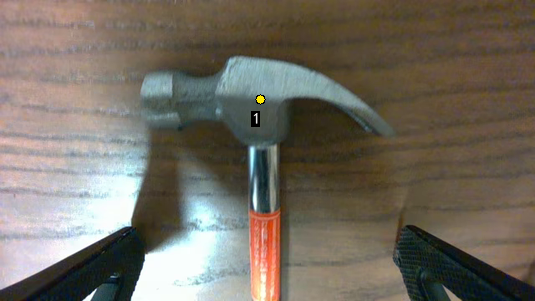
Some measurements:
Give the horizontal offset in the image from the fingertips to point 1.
Left: 0.1 cm.
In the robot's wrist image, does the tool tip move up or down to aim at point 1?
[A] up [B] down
[A]
